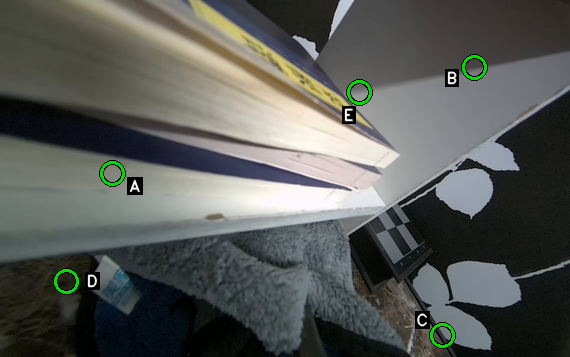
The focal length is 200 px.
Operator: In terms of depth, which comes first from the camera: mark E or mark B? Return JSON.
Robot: {"estimate": "mark B"}
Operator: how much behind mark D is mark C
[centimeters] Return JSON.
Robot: {"estimate_cm": 22.4}
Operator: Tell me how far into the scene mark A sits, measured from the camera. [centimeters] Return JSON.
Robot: {"estimate_cm": 4.6}
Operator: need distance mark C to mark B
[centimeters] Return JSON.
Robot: {"estimate_cm": 41.9}
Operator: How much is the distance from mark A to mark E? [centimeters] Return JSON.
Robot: {"estimate_cm": 17.1}
